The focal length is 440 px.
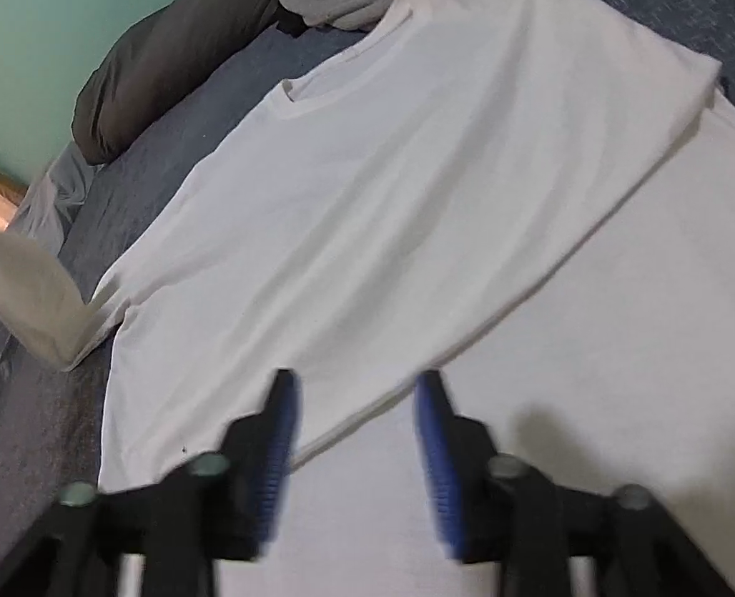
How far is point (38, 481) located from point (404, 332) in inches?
20.72

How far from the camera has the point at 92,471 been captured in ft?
1.12

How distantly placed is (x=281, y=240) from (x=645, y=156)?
9.29 inches

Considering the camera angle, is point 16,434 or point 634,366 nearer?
point 634,366

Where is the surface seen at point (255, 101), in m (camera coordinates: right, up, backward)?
(-0.147, 0.258, -0.526)

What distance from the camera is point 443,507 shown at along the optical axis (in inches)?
2.97

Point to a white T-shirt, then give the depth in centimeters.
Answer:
(430,224), 22.8 centimeters

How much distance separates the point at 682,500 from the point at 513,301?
0.352 feet

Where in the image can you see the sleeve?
(23, 289)

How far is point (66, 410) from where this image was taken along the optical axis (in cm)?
43.6

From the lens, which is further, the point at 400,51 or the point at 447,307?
the point at 400,51

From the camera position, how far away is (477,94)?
253mm

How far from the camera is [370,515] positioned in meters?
0.17

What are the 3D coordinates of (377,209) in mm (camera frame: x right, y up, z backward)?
(6, 53, -260)

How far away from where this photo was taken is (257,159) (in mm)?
399

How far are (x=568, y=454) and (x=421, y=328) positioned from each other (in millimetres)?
89

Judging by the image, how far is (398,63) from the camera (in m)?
0.34

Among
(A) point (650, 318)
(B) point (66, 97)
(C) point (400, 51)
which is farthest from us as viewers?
(B) point (66, 97)

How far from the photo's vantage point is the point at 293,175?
1.121ft
